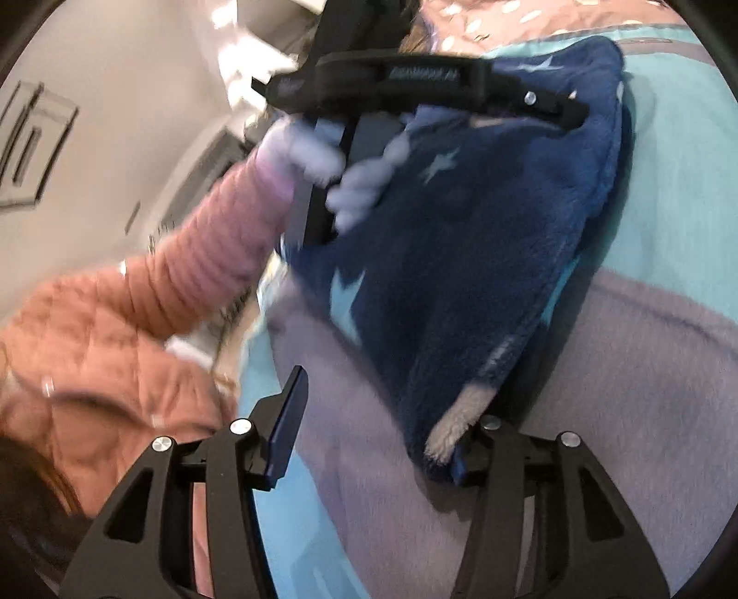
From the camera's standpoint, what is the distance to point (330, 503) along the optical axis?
131 millimetres

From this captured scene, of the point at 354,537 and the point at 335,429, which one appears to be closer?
the point at 354,537

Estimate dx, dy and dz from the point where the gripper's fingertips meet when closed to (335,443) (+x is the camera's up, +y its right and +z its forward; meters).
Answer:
(-0.052, -0.020, 0.029)

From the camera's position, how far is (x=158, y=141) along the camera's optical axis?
2.714m

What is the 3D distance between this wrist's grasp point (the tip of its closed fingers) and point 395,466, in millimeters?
48

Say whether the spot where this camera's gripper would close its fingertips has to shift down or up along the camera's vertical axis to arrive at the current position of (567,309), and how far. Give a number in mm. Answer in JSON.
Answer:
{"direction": "up", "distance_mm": 32}

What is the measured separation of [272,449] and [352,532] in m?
0.085

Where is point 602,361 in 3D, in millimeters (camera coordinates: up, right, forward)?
(-23, 88, 76)

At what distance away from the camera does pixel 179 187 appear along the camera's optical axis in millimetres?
3904

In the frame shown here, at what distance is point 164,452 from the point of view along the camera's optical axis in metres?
0.061

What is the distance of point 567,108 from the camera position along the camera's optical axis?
0.075 meters

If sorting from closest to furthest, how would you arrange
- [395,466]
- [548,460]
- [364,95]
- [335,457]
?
[548,460] < [364,95] < [395,466] < [335,457]

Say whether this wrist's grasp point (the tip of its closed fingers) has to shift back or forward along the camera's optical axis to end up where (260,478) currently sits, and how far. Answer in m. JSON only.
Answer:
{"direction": "back", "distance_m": 0.065}

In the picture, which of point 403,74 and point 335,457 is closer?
point 403,74

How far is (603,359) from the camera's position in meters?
0.076

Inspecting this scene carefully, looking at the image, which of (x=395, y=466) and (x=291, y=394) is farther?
(x=395, y=466)

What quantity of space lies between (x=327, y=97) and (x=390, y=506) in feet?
0.599

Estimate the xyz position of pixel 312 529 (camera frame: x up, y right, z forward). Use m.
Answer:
(-0.139, -0.032, 0.127)

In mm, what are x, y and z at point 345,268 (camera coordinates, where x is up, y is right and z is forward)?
(19, -12, 172)

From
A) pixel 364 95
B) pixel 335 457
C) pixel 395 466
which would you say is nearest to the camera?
pixel 364 95

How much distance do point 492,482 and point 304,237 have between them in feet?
0.575

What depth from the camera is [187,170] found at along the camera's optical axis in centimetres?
386.1

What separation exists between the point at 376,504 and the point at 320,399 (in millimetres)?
94

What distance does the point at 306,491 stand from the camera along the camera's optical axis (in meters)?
0.149

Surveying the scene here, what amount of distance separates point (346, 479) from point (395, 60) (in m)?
0.197

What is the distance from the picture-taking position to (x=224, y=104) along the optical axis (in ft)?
10.852

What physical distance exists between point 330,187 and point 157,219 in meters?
5.214
